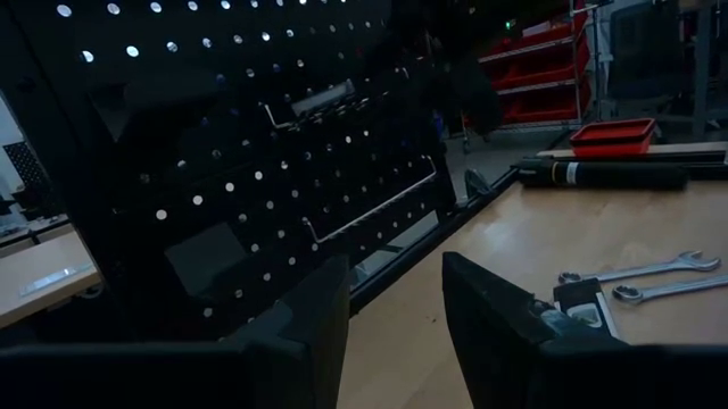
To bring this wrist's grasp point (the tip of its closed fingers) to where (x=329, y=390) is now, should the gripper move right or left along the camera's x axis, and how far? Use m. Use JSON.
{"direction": "left", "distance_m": 0.018}

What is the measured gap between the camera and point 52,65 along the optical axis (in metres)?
0.26

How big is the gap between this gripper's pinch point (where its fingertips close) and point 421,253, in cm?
40.3

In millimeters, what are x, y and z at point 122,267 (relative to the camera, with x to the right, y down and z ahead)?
(-190, 47, 283)

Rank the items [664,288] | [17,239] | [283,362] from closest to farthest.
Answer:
[283,362]
[664,288]
[17,239]

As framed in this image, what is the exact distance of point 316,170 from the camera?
1.354 ft

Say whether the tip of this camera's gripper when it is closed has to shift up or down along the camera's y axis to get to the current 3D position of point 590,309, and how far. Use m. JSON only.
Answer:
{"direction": "down", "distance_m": 0.067}

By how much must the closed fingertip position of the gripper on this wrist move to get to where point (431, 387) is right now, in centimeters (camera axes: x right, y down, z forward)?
(4.3, 12.8, 18.8)

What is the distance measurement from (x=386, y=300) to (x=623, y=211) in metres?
0.34

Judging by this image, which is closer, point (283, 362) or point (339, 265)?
point (283, 362)

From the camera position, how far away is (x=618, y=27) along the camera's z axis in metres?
2.49

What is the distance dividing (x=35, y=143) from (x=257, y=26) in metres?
0.22

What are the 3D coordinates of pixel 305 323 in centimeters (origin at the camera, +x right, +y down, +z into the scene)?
(-1.1, 2.0, 6.5)

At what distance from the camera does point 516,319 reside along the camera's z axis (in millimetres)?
67

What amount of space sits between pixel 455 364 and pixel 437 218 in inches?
10.86

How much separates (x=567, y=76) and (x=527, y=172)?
264.8cm

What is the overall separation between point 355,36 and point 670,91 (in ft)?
9.21

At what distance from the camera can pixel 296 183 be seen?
394 mm

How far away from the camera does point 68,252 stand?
1087 mm

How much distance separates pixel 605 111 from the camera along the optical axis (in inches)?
115.21

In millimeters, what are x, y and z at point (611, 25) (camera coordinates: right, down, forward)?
(1682, -1253, 2503)

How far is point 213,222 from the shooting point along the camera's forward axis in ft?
1.09

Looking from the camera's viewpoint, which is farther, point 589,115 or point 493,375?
point 589,115

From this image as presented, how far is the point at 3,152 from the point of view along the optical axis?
1.98 metres

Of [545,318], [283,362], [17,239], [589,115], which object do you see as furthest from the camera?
[589,115]

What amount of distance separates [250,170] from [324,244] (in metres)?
0.12

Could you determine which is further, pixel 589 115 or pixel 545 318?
pixel 589 115
